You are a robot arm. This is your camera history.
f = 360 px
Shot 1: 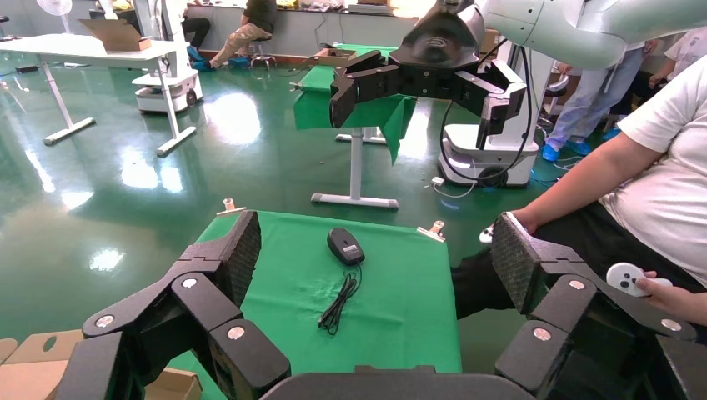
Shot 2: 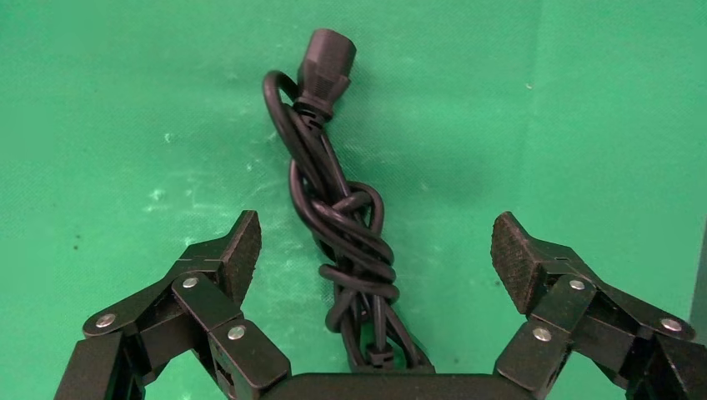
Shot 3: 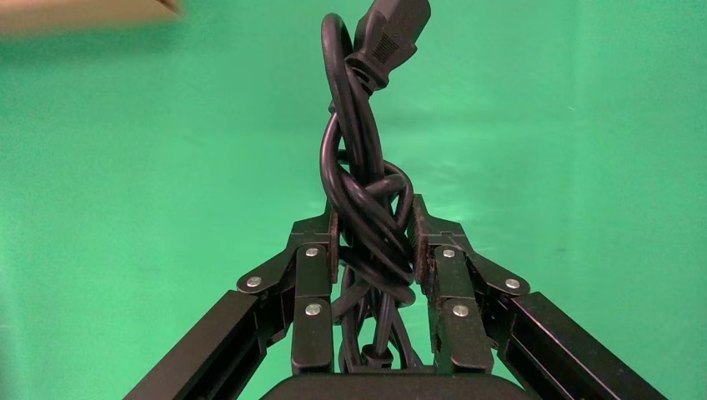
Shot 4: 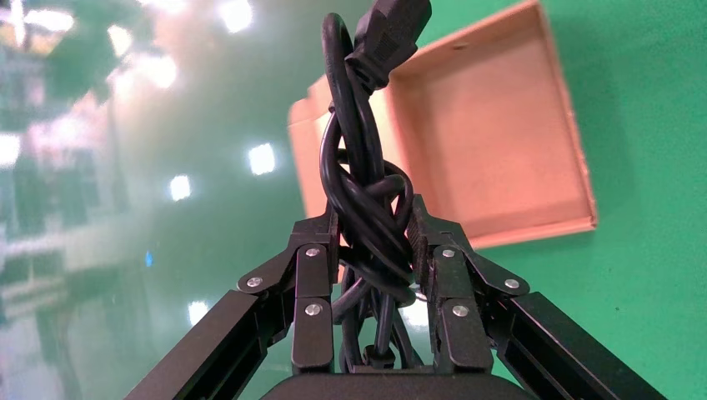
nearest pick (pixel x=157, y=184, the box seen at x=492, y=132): the box seen at x=492, y=132
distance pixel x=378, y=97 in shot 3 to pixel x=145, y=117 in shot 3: 18.9 cm
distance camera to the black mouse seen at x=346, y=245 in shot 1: 83.1 cm
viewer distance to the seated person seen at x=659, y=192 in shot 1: 59.1 cm
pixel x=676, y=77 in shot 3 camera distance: 27.0 cm
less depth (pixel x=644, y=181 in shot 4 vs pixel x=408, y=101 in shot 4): pixel x=644, y=181 in shot 4
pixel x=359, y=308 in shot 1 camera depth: 71.3 cm
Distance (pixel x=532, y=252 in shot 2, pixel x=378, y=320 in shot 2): 8.0 cm
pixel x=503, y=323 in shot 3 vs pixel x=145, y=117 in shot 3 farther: pixel x=145, y=117 in shot 3
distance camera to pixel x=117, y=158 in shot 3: 29.9 cm
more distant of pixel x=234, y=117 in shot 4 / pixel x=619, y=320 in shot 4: pixel x=234, y=117 in shot 4
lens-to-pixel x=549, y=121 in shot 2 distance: 19.5 cm
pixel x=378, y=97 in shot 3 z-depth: 28.3 cm
